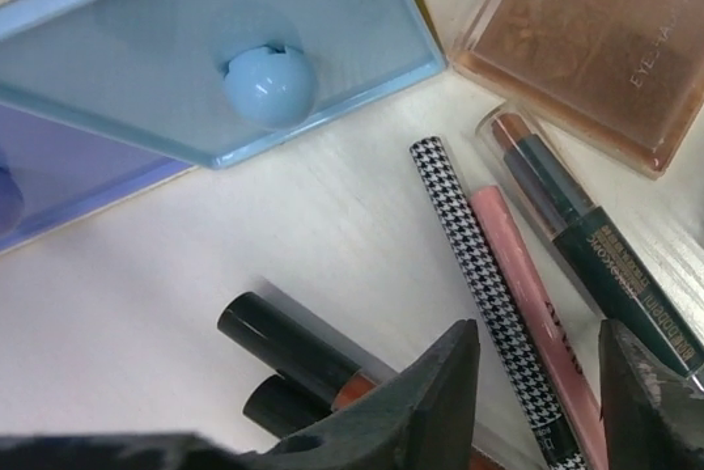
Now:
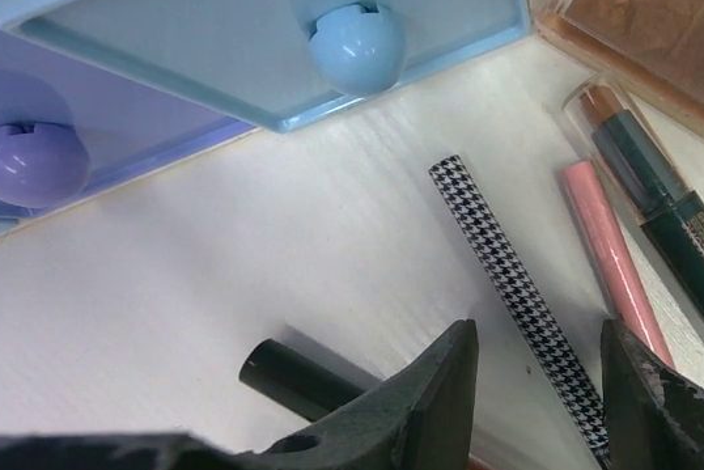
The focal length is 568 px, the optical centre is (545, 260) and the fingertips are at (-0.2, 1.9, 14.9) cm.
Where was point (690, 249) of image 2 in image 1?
[596, 261]
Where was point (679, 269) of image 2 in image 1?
[589, 279]
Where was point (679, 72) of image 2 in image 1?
[581, 97]
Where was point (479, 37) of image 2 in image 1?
[398, 74]
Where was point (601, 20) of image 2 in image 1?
[507, 54]
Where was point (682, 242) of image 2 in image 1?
[589, 255]
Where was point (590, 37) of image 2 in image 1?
[498, 70]
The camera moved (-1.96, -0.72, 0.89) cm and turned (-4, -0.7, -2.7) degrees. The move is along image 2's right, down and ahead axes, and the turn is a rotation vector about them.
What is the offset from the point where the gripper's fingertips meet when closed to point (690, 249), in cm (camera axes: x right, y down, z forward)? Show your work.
Same point in image 1: (596, 261)
Lens distortion: small
Corrected for the turn = (596, 261) rotated by (4, 0.7, 2.7) degrees = (604, 224)
Shift in x = 604 − 690 = -86 px
Pixels from centre = 604 − 545 = 59 px
Depth = (focal length × move right − pixels from centre × move ahead) / shift = (568 × (-1.96) − 59 × 0.89) / (-86) = (-1113.28 − 52.51) / (-86) = -1165.79 / (-86) = 13.6 cm
Right of the camera = (x − centre x) × depth / focal length = (690 − 545) × 13.6 / 568 = 3.5 cm
Down from the camera = (y − centre y) × depth / focal length = (249 − 260) × 13.6 / 568 = -0.3 cm
From the fingertips = (right, down, depth) − fingertips = (3.5, -0.3, 13.6) − (-0.2, 1.9, 14.9) = (3.7, -2.2, -1.3) cm
Is that point where the fingertips would close? no
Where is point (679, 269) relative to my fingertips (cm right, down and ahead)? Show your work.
Same point in image 1: (589, 279)
Lens distortion: small
Corrected for the turn = (589, 279) rotated by (4, 0.7, 2.7) degrees = (596, 242)
Shift in x = 596 − 679 = -83 px
Pixels from centre = 596 − 545 = 51 px
Depth = (focal length × move right − pixels from centre × move ahead) / shift = (568 × (-1.96) − 51 × 0.89) / (-83) = (-1113.28 − 45.39) / (-83) = -1158.67 / (-83) = 14.0 cm
Right of the camera = (x − centre x) × depth / focal length = (679 − 545) × 14.0 / 568 = 3.3 cm
Down from the camera = (y − centre y) × depth / focal length = (269 − 260) × 14.0 / 568 = 0.2 cm
From the fingertips = (right, down, depth) − fingertips = (3.3, 0.2, 14.0) − (-0.2, 1.9, 14.9) = (3.5, -1.7, -0.9) cm
Is that point where the fingertips would close? maybe
